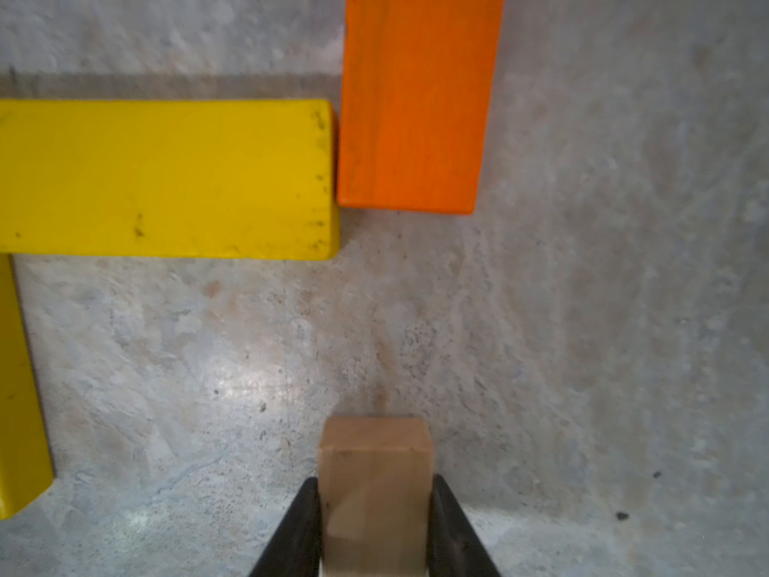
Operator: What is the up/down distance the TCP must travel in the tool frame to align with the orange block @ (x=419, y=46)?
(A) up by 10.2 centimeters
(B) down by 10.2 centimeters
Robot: A
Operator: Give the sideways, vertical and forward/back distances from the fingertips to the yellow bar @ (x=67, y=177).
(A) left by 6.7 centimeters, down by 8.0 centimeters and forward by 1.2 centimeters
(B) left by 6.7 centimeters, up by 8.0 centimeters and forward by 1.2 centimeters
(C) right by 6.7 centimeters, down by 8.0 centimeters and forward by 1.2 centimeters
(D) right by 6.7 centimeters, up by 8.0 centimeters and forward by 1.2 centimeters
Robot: B
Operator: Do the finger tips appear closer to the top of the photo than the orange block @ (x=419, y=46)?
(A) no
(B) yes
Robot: A
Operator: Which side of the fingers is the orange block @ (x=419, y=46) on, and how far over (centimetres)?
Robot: Right by 0.9 centimeters.
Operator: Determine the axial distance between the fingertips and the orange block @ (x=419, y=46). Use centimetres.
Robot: 1.3 centimeters.
